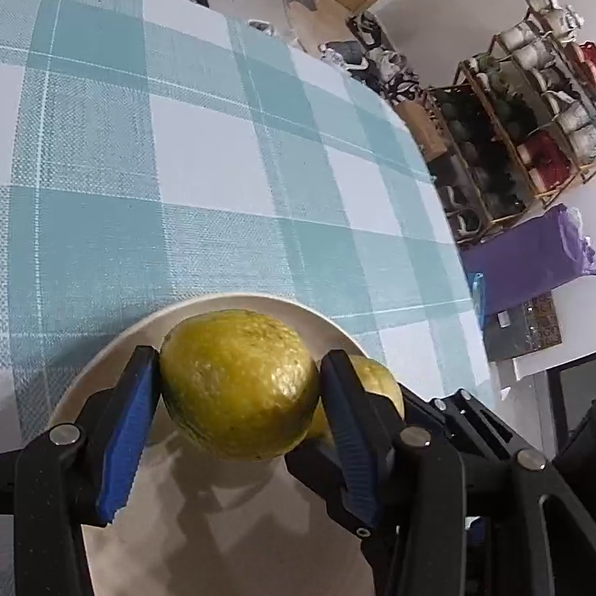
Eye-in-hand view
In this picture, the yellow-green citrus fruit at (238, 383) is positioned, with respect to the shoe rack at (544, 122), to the left.
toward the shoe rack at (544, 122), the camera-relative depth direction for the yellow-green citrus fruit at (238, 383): farther
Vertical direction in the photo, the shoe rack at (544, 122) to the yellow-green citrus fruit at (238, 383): down.
